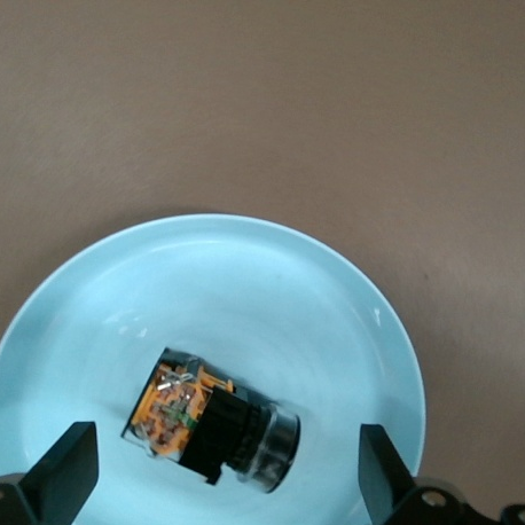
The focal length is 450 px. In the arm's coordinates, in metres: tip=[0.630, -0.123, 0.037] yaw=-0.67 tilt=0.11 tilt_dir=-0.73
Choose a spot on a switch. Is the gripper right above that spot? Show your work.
Switch: pixel (211, 425)
Where the gripper would land: (226, 434)
Gap right in the picture: about -0.007 m
Gap up in the picture: about 0.004 m
Picture right, in the arm's axes = (cos(yaw), sin(yaw)) = (cos(-0.67), sin(-0.67)) = (0.784, -0.621)
Picture up, in the arm's axes = (-sin(yaw), cos(yaw)) = (0.621, 0.784)
Move = gap right * picture right + gap up * picture up = -0.007 * (0.784, -0.621) + 0.004 * (0.621, 0.784) = (-0.003, 0.007) m
Target = tip + move = (0.630, -0.123) + (-0.003, 0.007) = (0.627, -0.116) m
Distance to move = sqrt((-0.003)^2 + 0.007^2) = 0.008 m
Lined up (within 0.02 m)? 0.008 < 0.02, so yes
